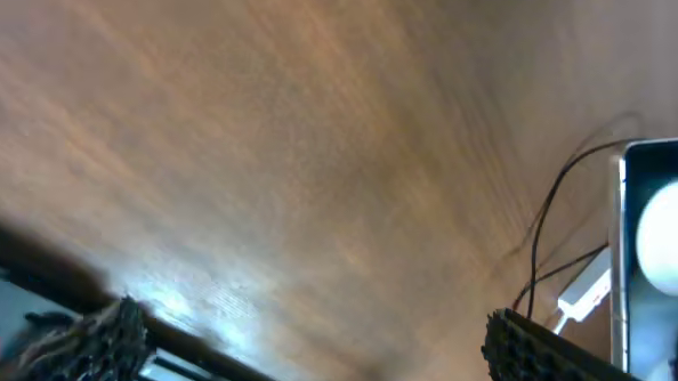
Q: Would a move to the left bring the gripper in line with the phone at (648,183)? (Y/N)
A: N
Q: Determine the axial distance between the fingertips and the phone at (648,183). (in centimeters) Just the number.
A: 8.6
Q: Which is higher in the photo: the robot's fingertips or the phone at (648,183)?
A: the phone at (648,183)
